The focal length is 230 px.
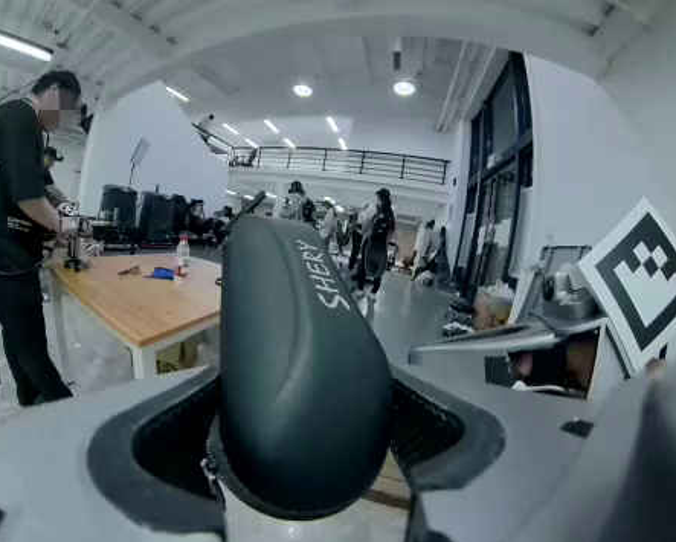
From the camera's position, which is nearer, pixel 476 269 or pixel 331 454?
pixel 331 454

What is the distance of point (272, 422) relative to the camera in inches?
2.83

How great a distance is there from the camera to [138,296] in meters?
0.678

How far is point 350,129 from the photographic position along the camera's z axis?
6.384 m

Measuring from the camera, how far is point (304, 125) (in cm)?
637.9

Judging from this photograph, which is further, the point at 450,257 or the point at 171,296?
the point at 450,257

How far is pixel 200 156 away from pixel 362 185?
15.082ft

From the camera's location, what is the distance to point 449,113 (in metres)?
5.221

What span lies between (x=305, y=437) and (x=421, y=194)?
23.973 ft

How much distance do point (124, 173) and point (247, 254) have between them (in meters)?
4.654

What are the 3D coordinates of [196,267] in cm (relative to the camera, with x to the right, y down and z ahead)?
(-87.6, -1.0, 126.7)

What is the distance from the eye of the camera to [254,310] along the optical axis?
0.095 m

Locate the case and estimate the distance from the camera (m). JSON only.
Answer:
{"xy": [301, 370], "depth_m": 0.077}

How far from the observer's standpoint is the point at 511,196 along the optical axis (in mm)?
3364

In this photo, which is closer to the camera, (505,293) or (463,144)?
(505,293)

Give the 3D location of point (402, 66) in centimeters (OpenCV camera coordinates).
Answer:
(162.2, -454.4, 412.2)

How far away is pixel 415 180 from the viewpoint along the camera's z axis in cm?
650.1

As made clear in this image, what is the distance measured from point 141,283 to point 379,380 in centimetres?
114.2
